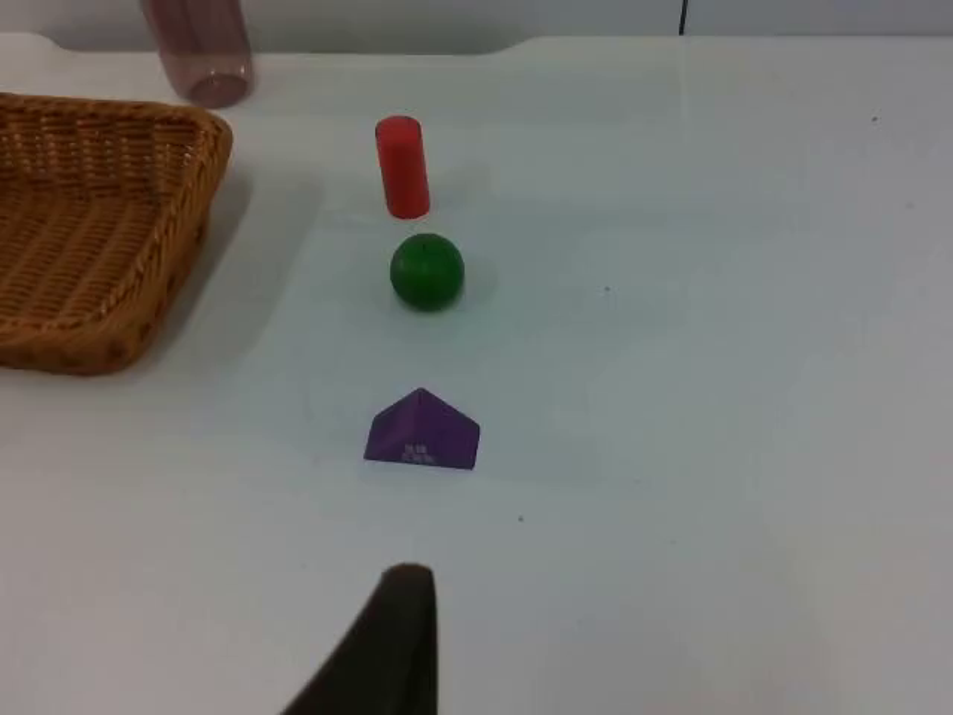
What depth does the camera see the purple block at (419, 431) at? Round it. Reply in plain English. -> I'd estimate 45 cm.
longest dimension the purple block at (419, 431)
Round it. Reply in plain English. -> My estimate is 6 cm.
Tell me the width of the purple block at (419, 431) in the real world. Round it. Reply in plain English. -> I'd say 4 cm.
